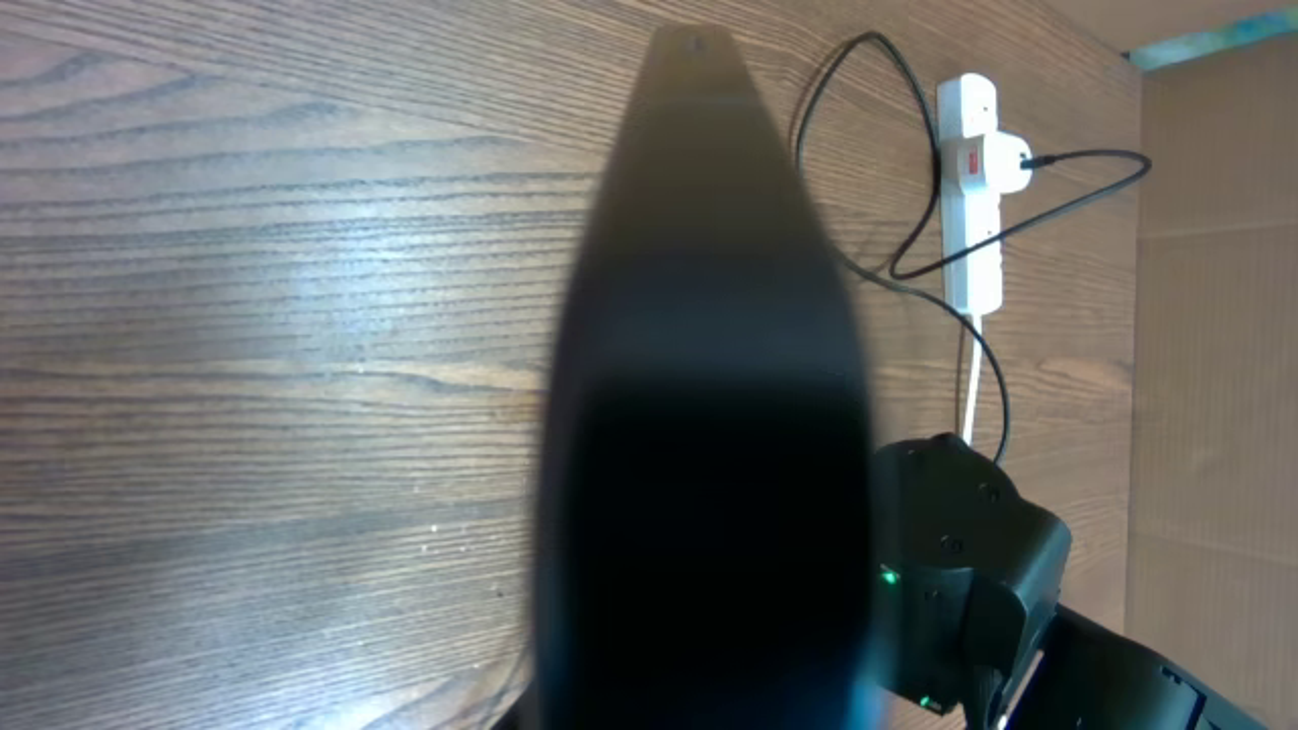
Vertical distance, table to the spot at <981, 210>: 2.8 cm
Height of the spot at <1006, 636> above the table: 22.4 cm
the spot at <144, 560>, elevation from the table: 0.0 cm
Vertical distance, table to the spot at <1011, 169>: 5.5 cm
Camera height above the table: 33.4 cm
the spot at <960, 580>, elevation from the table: 21.7 cm
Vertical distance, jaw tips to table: 25.6 cm
